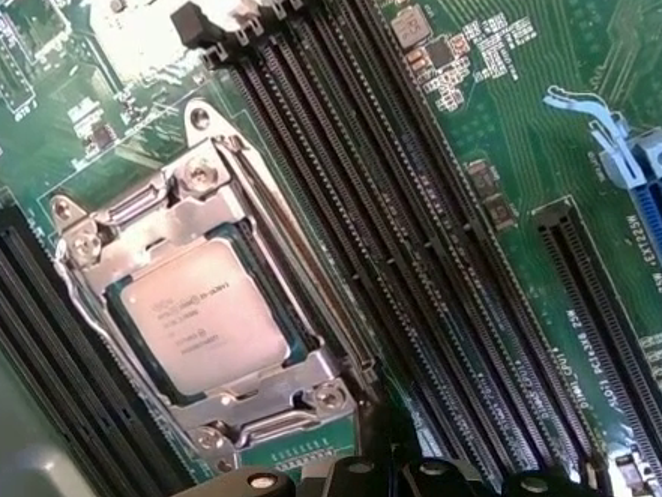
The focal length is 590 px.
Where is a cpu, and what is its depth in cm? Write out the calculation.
Location: (210, 326)
Edge pixels: (166, 257), (240, 379)
Apparent size = √((240 - 166)² + (379 - 257)²) = 143 px
Physical size ≈ 4.1 cm
Depth = focal length × physical size / apparent size = 590 × 4.1 / 143 = 16.9 cm
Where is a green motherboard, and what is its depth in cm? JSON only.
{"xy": [490, 63], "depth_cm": 12.9}
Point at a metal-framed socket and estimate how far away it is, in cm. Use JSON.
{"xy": [206, 182], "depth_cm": 15.2}
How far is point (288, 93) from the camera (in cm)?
14.1
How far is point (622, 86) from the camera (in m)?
0.123
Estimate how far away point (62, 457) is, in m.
0.217
